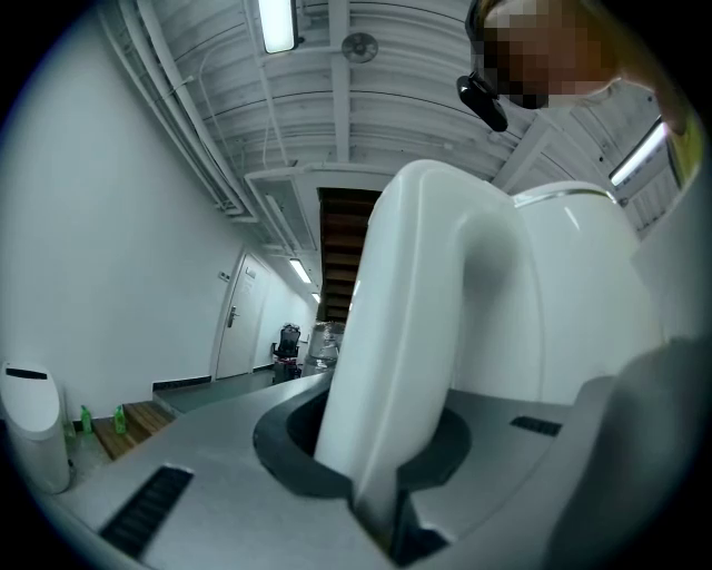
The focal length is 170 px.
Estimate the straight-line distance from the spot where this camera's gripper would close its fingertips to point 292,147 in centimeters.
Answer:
208.5

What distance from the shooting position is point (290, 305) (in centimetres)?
462.1

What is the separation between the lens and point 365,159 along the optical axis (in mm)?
1473

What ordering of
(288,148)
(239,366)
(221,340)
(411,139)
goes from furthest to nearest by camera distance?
1. (239,366)
2. (221,340)
3. (288,148)
4. (411,139)

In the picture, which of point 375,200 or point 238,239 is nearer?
point 375,200

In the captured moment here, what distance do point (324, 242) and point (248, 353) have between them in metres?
2.56

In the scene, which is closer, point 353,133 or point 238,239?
point 353,133

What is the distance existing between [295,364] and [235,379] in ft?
3.60

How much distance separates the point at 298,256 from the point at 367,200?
2.20 m

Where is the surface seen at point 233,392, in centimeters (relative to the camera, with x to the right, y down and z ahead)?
(-166.3, 141.8, 173.0)

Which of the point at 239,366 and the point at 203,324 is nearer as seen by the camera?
the point at 203,324

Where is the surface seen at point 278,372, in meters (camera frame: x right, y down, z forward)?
(-1.338, 1.462, 2.540)

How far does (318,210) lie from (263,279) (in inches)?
77.86

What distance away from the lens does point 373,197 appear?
72.62 inches

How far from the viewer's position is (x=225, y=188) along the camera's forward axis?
4.841ft

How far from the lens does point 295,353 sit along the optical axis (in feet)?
13.86

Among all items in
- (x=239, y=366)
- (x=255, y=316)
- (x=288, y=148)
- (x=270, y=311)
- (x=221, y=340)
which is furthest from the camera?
(x=270, y=311)

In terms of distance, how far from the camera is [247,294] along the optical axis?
265.2cm

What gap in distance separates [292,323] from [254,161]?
13.955ft

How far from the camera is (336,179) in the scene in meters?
1.52

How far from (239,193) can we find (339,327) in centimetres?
197.6

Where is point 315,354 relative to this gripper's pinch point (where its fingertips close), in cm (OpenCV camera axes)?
(-48.3, 72.0, 170.2)

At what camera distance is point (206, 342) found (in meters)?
1.75

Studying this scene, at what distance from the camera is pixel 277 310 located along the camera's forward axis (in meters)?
3.90

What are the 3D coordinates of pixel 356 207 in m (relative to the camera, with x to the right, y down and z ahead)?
(-0.005, -0.958, 1.910)

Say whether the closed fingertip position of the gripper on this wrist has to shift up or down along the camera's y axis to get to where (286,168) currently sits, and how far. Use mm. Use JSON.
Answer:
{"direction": "up", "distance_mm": 1180}

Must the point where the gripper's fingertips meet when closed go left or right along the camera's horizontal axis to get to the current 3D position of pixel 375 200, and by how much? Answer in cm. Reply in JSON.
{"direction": "right", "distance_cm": 20.8}
